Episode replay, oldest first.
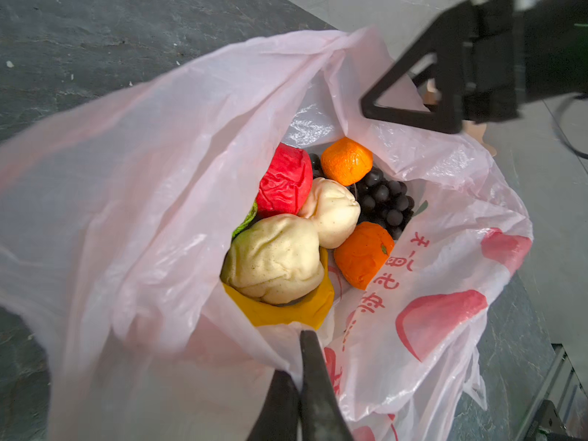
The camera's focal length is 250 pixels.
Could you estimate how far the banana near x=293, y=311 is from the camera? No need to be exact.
about 18 centimeters
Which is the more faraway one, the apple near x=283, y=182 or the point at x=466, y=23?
the apple near x=283, y=182
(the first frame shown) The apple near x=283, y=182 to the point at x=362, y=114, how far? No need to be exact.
about 8 centimeters
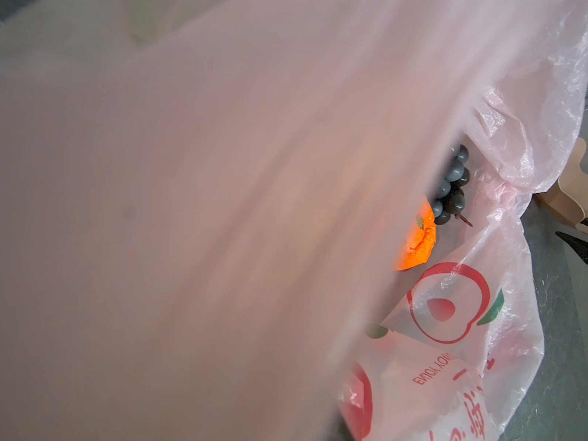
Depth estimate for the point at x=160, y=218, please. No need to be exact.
about 14 centimeters
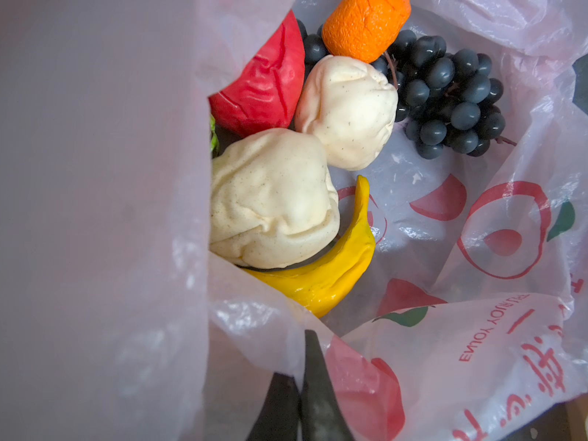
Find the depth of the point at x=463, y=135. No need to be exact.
about 18 centimeters
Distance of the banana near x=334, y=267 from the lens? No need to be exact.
about 14 centimeters
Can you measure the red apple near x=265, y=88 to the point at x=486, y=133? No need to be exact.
about 17 centimeters
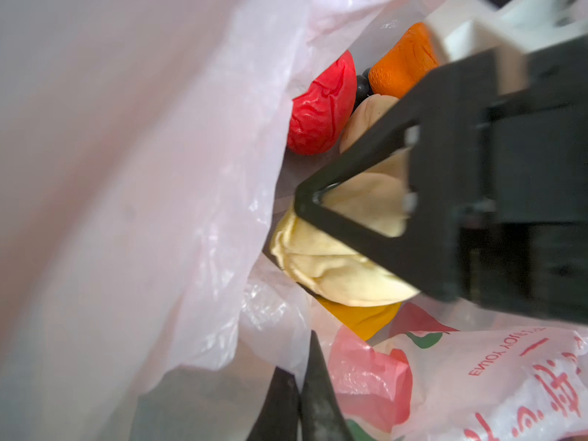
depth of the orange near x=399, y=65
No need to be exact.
about 17 centimeters
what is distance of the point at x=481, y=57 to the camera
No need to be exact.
about 7 centimeters
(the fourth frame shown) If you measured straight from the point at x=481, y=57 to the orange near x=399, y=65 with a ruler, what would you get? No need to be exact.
about 12 centimeters
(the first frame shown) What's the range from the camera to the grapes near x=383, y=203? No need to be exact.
about 28 centimeters
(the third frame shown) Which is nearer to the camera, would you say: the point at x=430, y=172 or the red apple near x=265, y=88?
the red apple near x=265, y=88
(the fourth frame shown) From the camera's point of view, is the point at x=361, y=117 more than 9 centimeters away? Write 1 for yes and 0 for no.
1
